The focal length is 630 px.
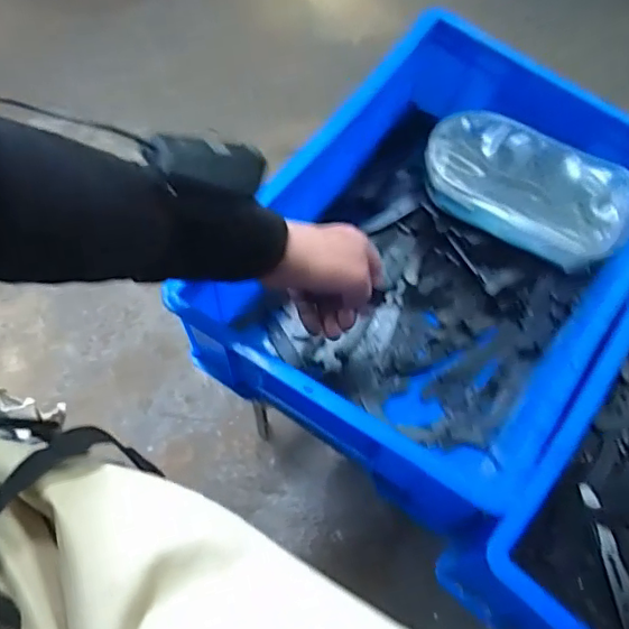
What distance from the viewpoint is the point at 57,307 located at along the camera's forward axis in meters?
1.32

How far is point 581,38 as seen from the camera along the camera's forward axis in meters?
1.85

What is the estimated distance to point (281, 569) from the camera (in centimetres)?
37.4

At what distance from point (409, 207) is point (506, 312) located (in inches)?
5.75

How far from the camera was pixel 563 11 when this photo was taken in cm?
183.9

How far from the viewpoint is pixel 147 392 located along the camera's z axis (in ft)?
4.15

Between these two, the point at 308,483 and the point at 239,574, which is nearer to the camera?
the point at 239,574

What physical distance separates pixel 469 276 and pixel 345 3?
1.48m

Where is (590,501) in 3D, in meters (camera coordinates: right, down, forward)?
(0.235, 0.160, 0.541)

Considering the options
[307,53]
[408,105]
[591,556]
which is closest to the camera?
[591,556]

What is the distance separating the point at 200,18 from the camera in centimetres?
187.5

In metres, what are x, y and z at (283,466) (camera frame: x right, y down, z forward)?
(-0.061, 0.294, 1.201)

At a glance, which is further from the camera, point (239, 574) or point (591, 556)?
point (591, 556)

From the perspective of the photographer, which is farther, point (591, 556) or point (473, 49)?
point (473, 49)

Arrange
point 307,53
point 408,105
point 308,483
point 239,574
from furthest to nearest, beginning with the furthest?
1. point 307,53
2. point 308,483
3. point 408,105
4. point 239,574

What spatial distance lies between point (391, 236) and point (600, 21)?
5.111 feet

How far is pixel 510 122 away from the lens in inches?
25.22

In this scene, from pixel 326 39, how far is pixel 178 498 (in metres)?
1.75

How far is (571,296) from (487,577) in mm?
280

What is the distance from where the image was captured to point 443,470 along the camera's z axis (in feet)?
1.49

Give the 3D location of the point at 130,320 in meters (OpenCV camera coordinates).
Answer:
(-0.391, 0.012, 1.325)

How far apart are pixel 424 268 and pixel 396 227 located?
2.14 inches

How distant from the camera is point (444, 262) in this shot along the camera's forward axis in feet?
2.16
